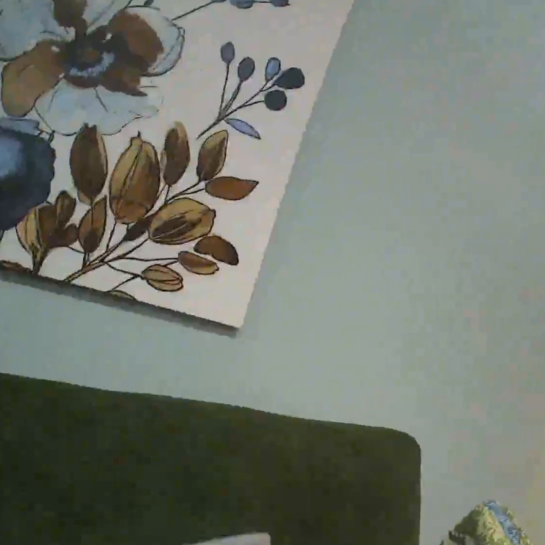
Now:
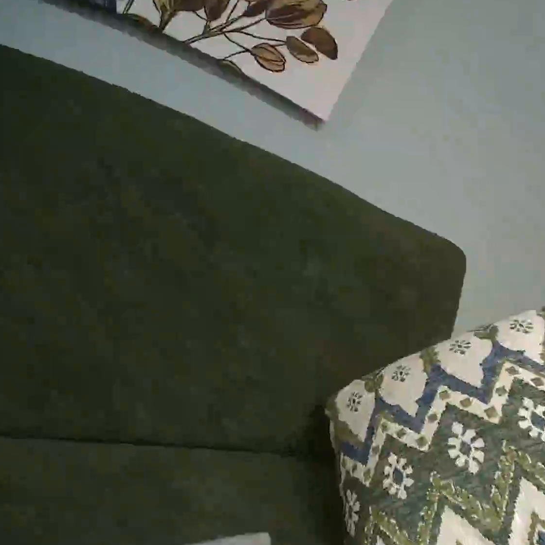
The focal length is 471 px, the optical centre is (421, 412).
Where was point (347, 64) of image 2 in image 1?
[251, 267]
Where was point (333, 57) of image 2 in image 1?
[234, 262]
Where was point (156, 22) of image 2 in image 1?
[28, 264]
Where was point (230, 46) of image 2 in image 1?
[117, 275]
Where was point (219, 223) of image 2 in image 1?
[97, 507]
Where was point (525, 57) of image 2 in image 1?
[440, 212]
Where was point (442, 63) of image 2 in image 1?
[354, 241]
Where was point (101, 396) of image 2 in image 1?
out of view
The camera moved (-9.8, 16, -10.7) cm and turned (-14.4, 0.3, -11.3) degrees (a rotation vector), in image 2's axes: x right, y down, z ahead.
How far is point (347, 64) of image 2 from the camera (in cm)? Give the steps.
Same point in image 1: (251, 267)
Lens distortion: too large to triangulate
Depth by eye ≈ 88.1 cm
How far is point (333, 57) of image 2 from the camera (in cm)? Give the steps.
Same point in image 1: (234, 262)
Lens distortion: too large to triangulate
Depth by eye ≈ 85.8 cm
